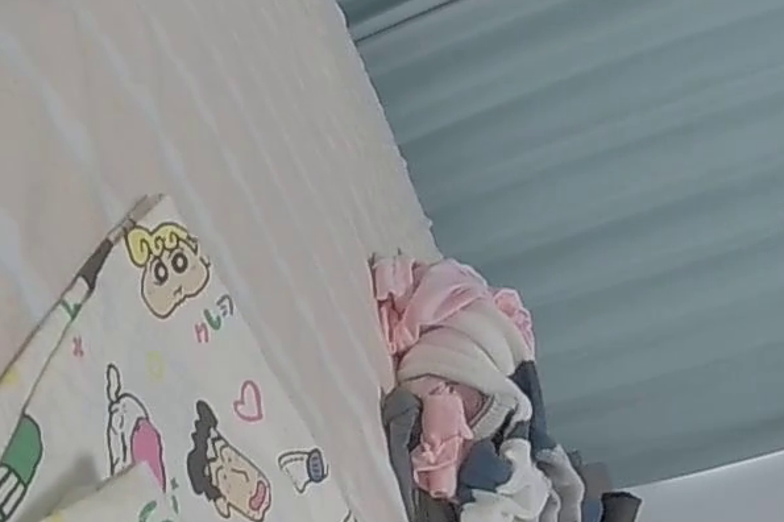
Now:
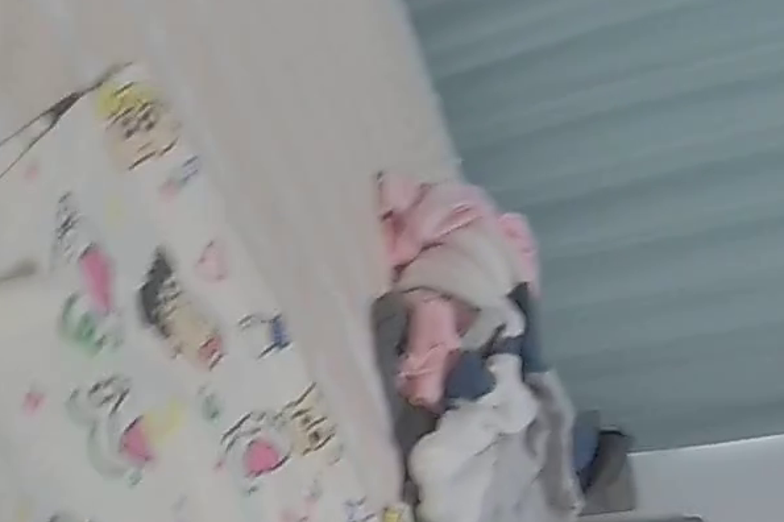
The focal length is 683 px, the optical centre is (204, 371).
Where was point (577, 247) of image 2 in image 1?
[548, 295]
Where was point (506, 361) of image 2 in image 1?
[519, 446]
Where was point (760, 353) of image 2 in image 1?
[736, 384]
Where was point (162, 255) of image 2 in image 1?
[204, 407]
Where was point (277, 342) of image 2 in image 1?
[314, 475]
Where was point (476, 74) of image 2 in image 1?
[439, 136]
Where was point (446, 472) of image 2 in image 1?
out of view
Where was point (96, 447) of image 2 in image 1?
out of view
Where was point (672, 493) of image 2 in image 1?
out of view
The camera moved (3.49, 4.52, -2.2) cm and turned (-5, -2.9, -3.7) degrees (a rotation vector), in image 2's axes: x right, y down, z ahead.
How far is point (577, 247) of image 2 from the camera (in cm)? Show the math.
Same point in image 1: (548, 295)
Lens distortion: too large to triangulate
Estimated depth ≈ 161.3 cm
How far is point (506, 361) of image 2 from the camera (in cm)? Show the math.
Same point in image 1: (519, 446)
Lens distortion: too large to triangulate
Estimated depth ≈ 57.0 cm
